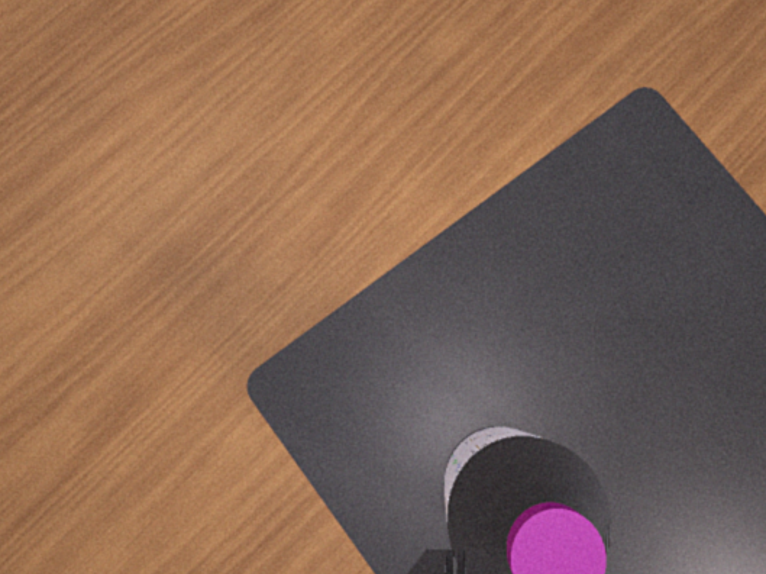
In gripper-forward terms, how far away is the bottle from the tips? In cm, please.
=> 3.5 centimetres
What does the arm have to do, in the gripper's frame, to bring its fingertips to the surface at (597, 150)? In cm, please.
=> 9.7 centimetres to the right, 16.7 centimetres up and 27.3 centimetres forward
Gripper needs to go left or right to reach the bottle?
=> Right
